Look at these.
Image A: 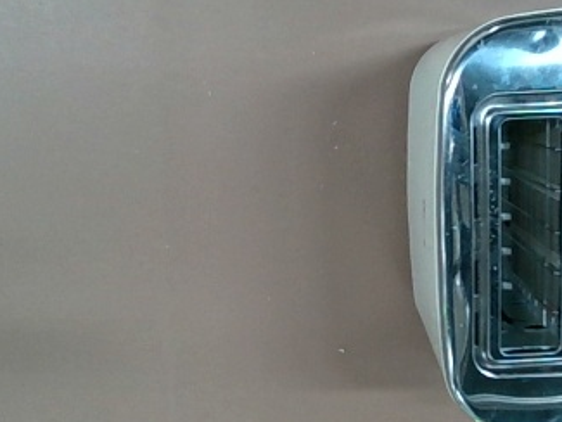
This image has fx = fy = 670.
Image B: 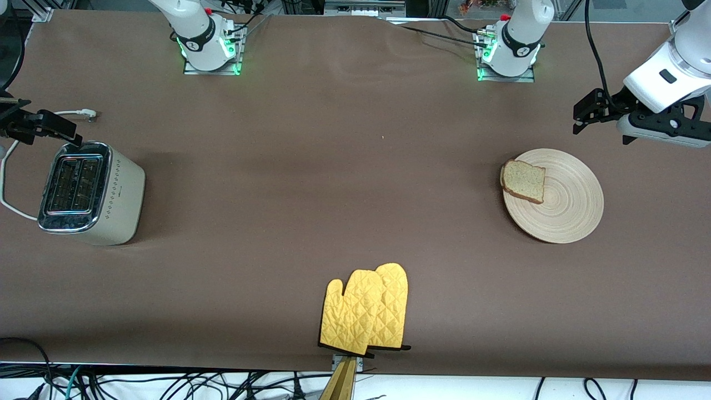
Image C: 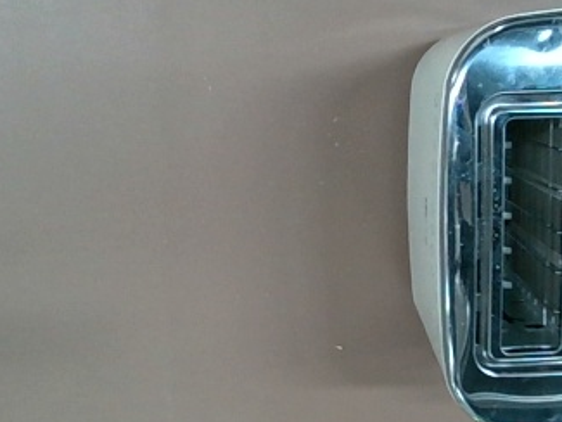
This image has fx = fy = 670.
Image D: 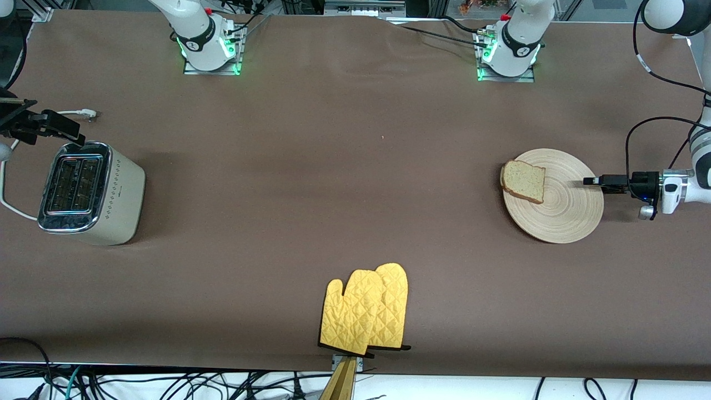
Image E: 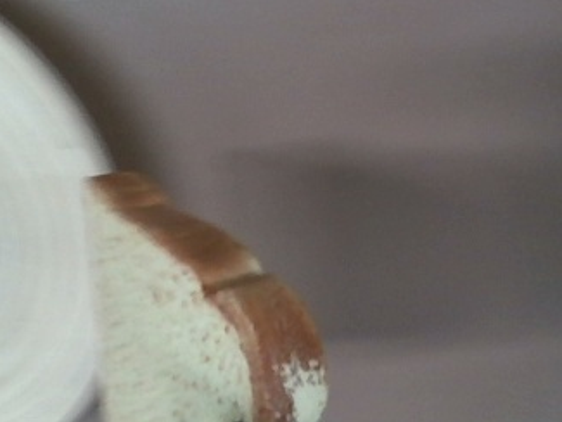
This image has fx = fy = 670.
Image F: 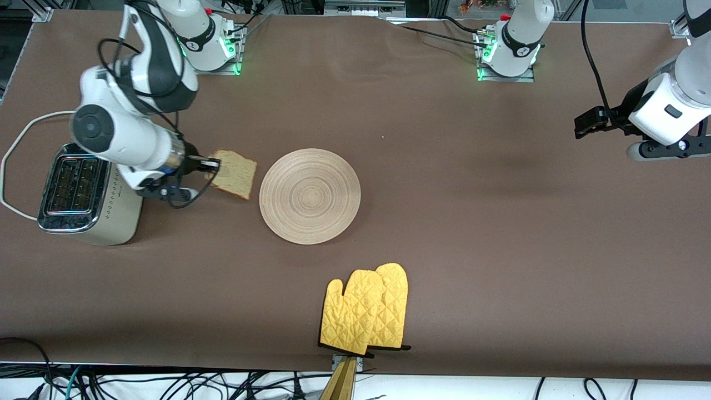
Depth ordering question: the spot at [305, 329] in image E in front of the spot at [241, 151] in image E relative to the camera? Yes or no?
yes
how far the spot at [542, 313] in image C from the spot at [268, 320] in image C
Roughly 24.9 centimetres.
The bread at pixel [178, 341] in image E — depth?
Maybe 17.6 centimetres.
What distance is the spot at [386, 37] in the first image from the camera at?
About 53.9 centimetres.
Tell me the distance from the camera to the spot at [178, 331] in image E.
The camera is 17.5 centimetres from the spot at [178, 331] in image E.
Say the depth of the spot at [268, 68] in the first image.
I'd estimate 55.0 centimetres.
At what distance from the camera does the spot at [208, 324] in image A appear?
The camera is 59.0 centimetres from the spot at [208, 324] in image A.
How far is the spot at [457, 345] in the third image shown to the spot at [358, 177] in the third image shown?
roughly 20.1 centimetres
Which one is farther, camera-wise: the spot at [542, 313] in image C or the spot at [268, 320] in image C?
The spot at [268, 320] in image C is further.
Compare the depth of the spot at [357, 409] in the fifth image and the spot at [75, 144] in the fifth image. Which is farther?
My answer is the spot at [357, 409] in the fifth image.
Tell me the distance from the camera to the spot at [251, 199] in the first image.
The camera is 56.9 centimetres from the spot at [251, 199] in the first image.
